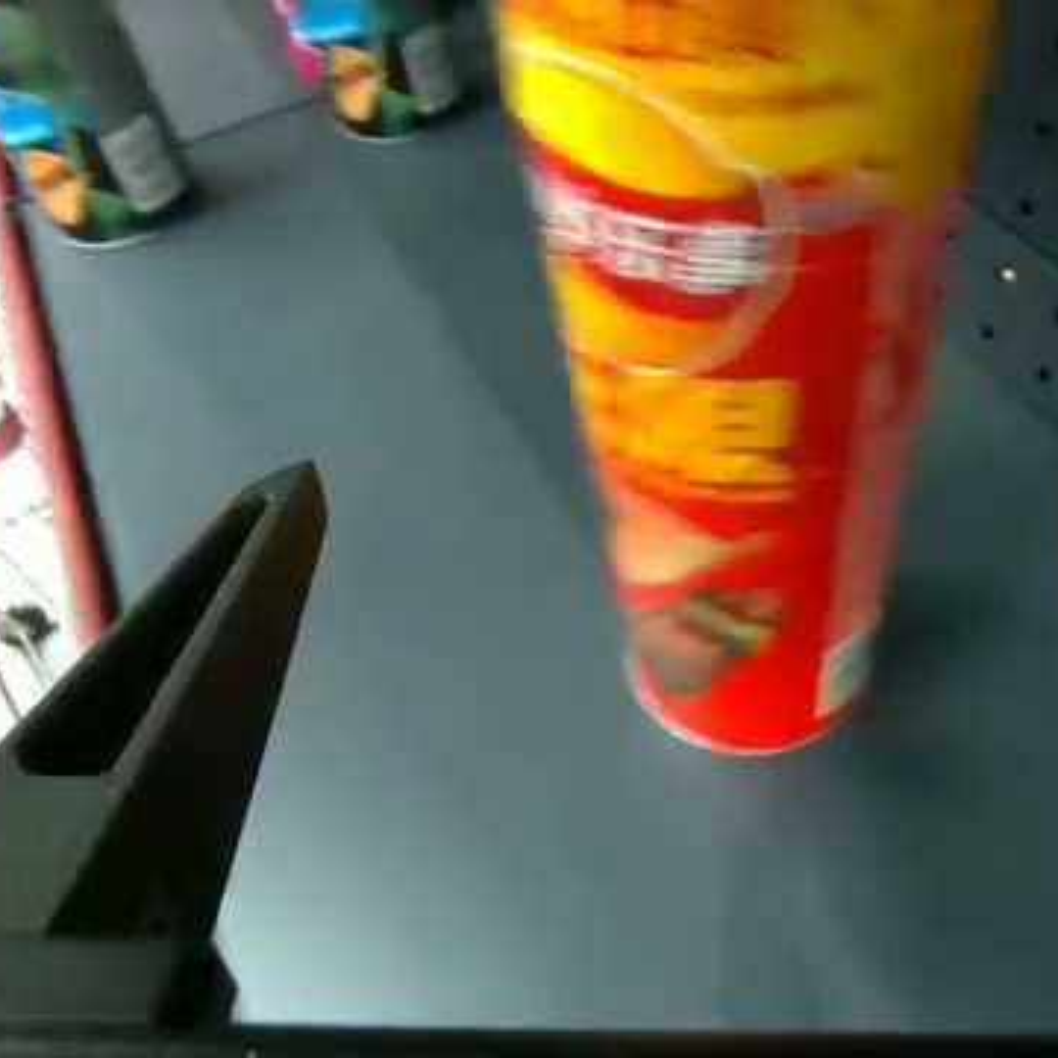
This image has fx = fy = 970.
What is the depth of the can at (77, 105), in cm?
38.1
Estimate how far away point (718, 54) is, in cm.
10.6
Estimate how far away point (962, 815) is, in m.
0.240
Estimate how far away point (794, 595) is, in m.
0.194
